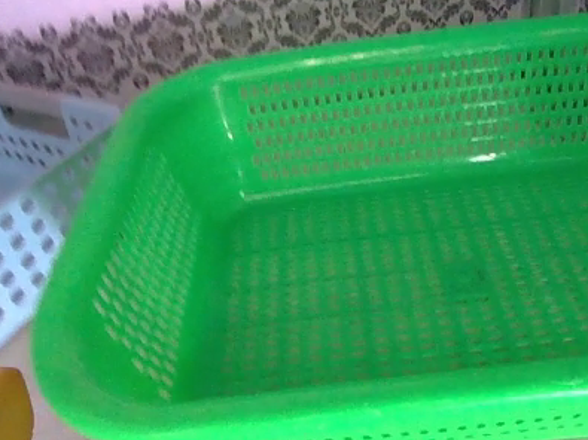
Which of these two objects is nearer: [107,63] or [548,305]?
[548,305]

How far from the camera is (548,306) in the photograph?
12.19 inches

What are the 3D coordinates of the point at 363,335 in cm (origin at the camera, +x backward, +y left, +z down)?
(-31.4, -3.7, 6.1)

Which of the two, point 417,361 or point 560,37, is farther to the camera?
point 560,37

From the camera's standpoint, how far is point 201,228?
1.245 ft

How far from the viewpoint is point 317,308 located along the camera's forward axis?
33.2 centimetres

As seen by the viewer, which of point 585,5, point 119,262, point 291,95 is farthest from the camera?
point 585,5

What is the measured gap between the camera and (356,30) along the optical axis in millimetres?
511

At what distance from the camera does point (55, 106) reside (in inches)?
16.11

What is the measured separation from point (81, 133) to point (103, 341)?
209 mm

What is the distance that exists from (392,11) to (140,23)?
8.55 inches

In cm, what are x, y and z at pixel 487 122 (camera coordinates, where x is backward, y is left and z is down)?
(-38.9, -13.1, -6.6)

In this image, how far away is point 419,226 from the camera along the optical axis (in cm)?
36.9

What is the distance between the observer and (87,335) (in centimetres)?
23.5

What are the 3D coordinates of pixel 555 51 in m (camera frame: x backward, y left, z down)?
(-0.364, -0.169, -0.109)

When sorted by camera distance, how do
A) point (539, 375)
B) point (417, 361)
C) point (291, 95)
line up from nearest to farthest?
point (539, 375), point (417, 361), point (291, 95)

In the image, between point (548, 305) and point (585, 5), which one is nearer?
point (548, 305)

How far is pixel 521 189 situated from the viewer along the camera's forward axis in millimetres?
380

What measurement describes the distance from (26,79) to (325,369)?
366 mm

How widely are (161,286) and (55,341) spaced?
0.09m

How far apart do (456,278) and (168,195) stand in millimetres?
172

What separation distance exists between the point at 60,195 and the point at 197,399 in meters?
0.14

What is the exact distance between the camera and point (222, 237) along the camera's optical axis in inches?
15.24
